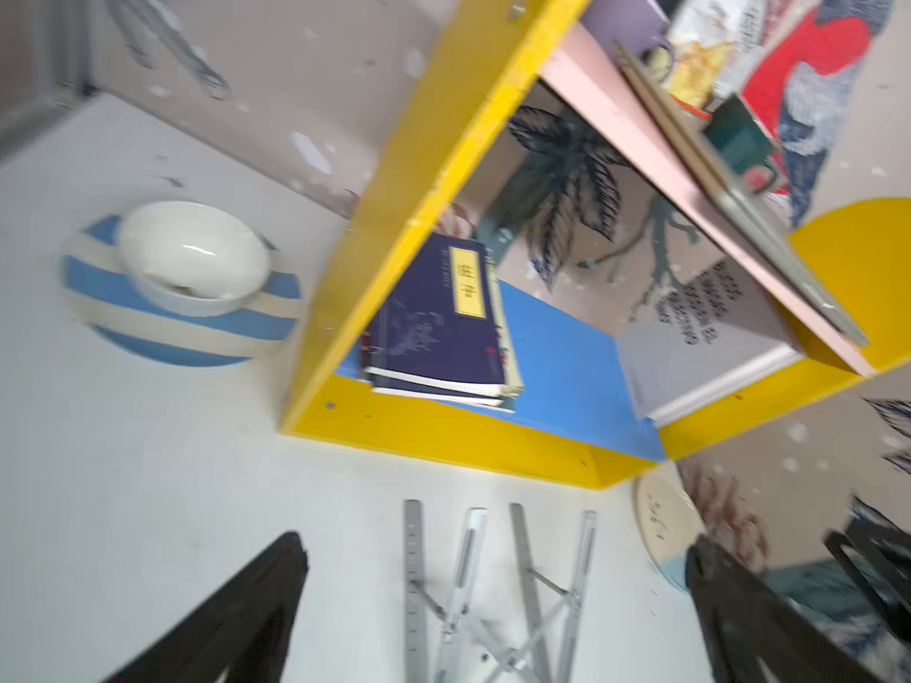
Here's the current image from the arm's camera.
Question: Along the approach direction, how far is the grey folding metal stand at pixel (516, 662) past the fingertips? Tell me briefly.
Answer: Roughly 0.135 meters ahead of the tips.

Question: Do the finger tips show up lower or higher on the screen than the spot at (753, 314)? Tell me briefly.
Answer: In the 2D image, the finger tips appear lower than the spot at (753, 314).

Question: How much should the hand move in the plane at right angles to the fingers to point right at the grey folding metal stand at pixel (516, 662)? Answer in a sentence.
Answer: Go 0.016 meters right and 0.346 meters down.

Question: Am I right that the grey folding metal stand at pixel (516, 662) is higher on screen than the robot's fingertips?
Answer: No.

